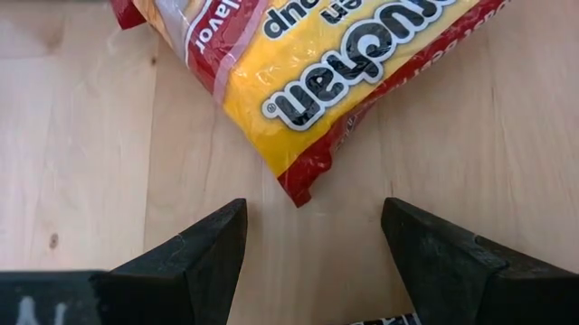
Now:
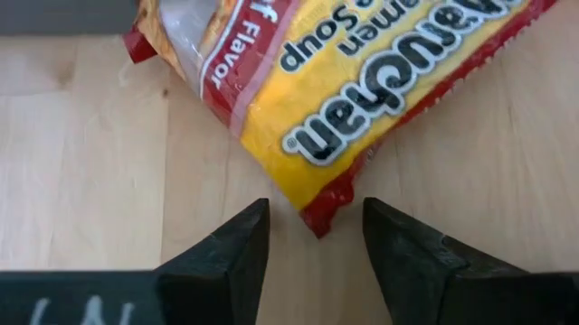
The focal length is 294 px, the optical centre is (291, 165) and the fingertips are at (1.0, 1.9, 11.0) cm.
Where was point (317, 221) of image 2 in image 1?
[295, 188]
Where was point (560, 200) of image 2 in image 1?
[535, 180]
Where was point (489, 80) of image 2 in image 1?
[475, 60]
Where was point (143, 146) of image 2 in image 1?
[130, 114]
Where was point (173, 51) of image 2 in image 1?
[159, 17]
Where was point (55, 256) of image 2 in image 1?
[41, 220]
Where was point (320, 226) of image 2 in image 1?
[299, 193]
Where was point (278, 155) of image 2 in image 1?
[258, 120]
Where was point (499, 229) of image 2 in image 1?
[475, 207]
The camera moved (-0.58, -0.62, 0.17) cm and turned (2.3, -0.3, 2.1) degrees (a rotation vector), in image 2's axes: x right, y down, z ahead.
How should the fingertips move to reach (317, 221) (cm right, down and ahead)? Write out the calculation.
In image 1: (295, 188)
Lens distortion: small
With the camera's turn undone = (295, 188) rotated by (-2.3, 0.3, -2.1) degrees = (298, 200)
Shift in y = 200 - 221 = -21 px
Pixels from centre = 200 - 165 = 35 px
Depth = (focal length * move down - pixels from centre * move ahead) / shift = (294 * (-0.62) - 35 * 0.17) / (-21) = (-182.28 - 5.95) / (-21) = -188.23 / (-21) = 9.0 cm
Right of the camera = (x - centre x) * depth / focal length = (317 - 291) * 9.0 / 294 = 0.8 cm
Down from the camera = (y - centre y) * depth / focal length = (221 - 165) * 9.0 / 294 = 1.7 cm
From the fingertips = (right, down, depth) - fingertips = (0.8, 1.7, 9.0) - (1.0, 1.9, 11.0) = (-0.2, -0.2, -2.0) cm
Would the fingertips close on that exact spot? yes
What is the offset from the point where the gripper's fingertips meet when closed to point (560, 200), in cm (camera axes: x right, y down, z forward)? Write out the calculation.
In image 1: (535, 180)
Lens distortion: small
With the camera's turn undone = (535, 180) rotated by (-2.3, 0.3, -2.1) degrees = (539, 183)
Shift in x = 539 - 560 = -21 px
Pixels from centre = 539 - 291 = 248 px
Depth = (focal length * move right - pixels from centre * move ahead) / shift = (294 * (-0.58) - 248 * 0.17) / (-21) = (-170.52 - 42.16) / (-21) = -212.68 / (-21) = 10.1 cm
Right of the camera ≈ 9.4 cm
Down from the camera ≈ 1.2 cm
From the fingertips = (right, down, depth) - fingertips = (9.4, 1.2, 10.1) - (1.0, 1.9, 11.0) = (8.4, -0.7, -0.9) cm
Would the fingertips close on that exact spot? no
